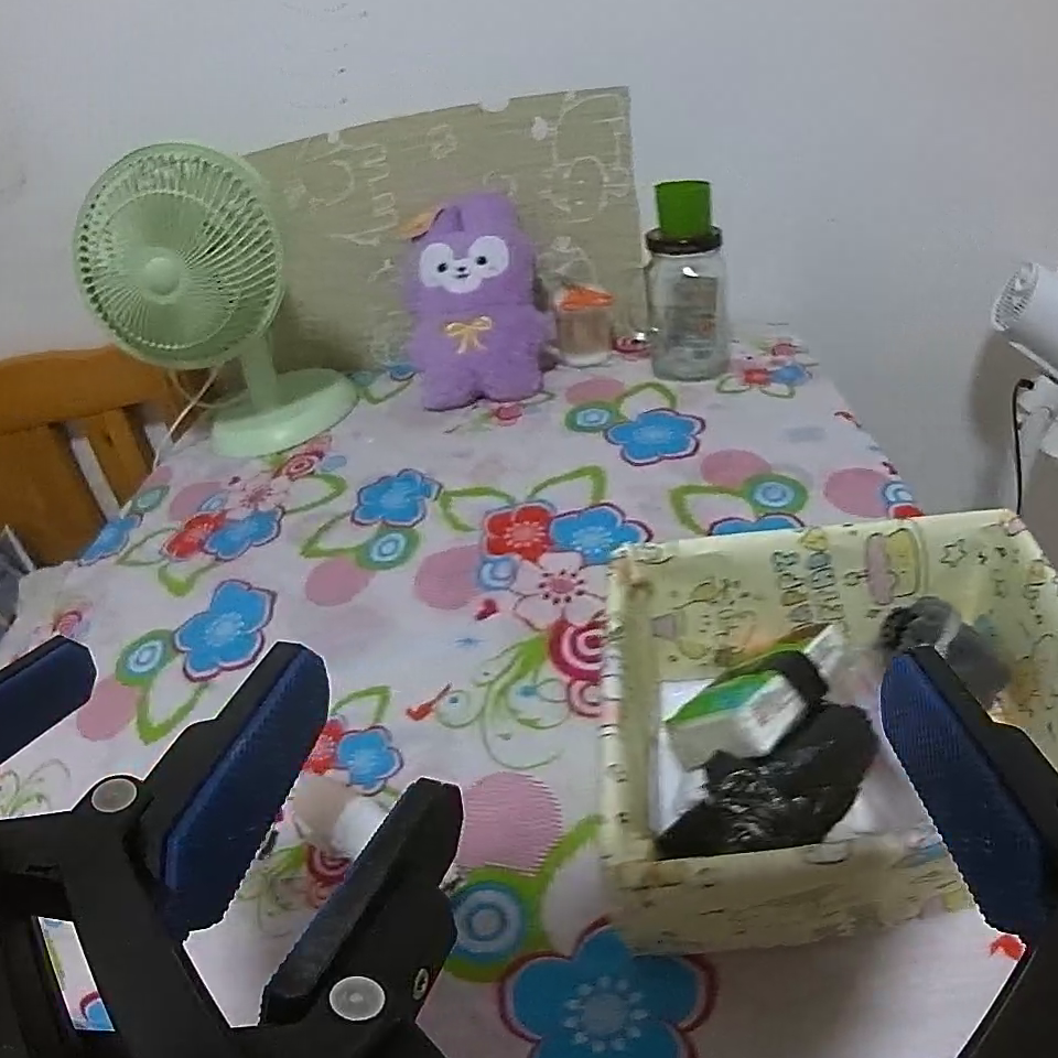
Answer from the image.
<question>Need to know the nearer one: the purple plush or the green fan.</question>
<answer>The green fan</answer>
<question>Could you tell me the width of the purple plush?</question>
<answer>12.4 centimetres</answer>
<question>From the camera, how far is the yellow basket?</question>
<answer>30.1 centimetres</answer>
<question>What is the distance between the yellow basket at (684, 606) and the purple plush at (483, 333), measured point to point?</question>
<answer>39.9 centimetres</answer>
